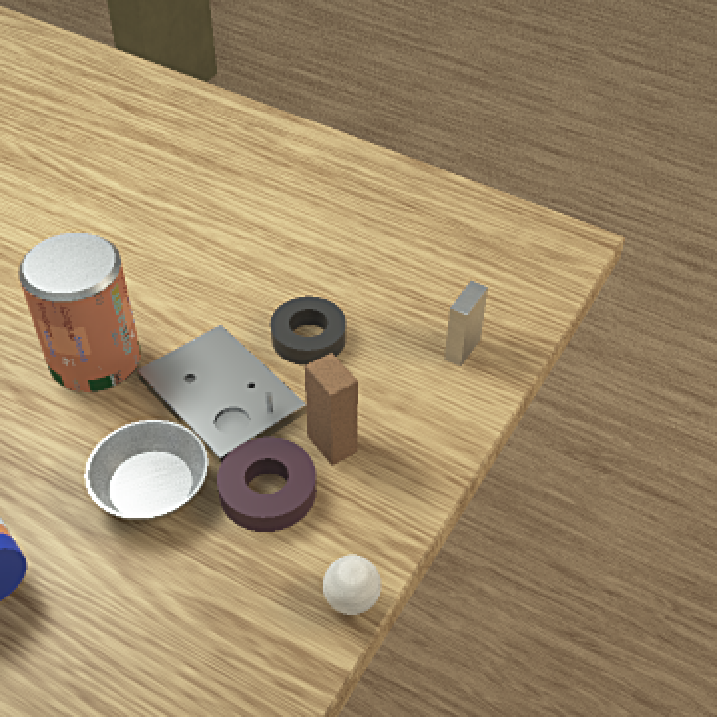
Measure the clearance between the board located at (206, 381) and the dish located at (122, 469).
1 centimeter
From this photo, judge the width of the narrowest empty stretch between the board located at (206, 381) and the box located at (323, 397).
2 centimeters
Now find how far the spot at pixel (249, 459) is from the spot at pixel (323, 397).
8 centimeters
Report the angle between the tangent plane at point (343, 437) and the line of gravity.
0°
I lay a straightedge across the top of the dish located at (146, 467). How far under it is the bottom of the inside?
2 centimeters
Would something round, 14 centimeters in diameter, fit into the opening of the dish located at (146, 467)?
no
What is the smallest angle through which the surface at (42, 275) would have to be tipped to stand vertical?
89°
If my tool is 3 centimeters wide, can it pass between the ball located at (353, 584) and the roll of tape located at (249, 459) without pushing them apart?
yes
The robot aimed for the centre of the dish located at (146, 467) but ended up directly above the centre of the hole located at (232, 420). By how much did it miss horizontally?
8 centimeters
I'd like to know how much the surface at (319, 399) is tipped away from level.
89°
